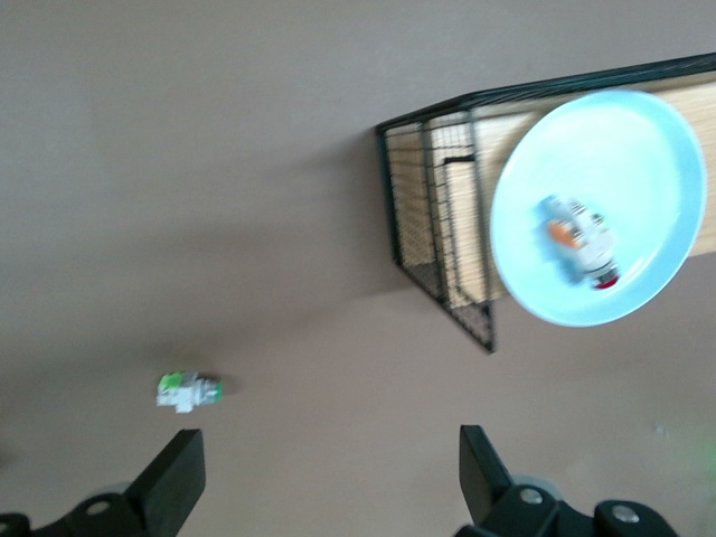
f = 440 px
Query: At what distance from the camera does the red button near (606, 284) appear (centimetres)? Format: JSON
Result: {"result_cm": 33.9}
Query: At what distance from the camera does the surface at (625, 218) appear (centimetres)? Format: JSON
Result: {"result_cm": 35.8}
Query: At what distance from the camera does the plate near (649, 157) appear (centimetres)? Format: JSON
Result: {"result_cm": 34.5}
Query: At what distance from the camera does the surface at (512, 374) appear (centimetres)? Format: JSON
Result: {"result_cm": 57.7}
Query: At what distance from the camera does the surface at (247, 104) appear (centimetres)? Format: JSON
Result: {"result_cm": 43.7}
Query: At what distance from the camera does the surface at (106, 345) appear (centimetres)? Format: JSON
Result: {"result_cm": 47.7}
